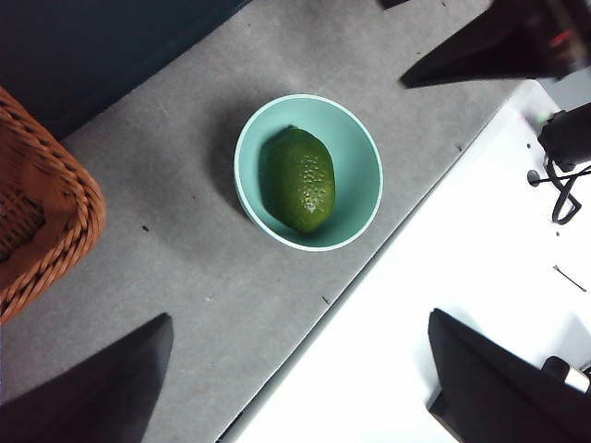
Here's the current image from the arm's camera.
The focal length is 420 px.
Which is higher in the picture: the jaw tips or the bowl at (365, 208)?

The bowl at (365, 208)

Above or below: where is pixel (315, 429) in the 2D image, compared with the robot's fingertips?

Below

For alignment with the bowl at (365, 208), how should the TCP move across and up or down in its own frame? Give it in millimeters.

Right: 49 mm and down: 36 mm

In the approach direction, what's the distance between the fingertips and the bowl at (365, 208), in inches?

8 in

